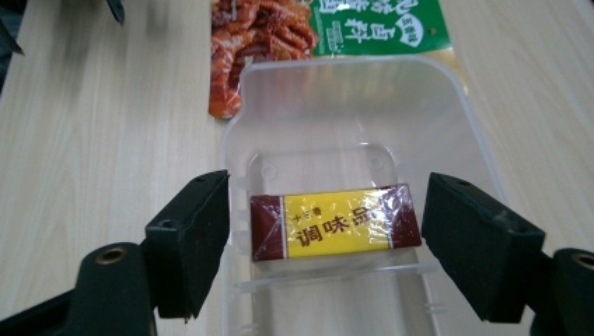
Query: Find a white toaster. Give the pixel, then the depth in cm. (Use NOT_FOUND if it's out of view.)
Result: NOT_FOUND
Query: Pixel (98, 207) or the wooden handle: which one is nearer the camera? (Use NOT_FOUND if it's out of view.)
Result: NOT_FOUND
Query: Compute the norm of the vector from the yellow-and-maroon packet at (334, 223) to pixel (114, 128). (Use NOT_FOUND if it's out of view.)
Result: approximately 23.5 centimeters
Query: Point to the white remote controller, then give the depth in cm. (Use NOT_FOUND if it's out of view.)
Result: NOT_FOUND
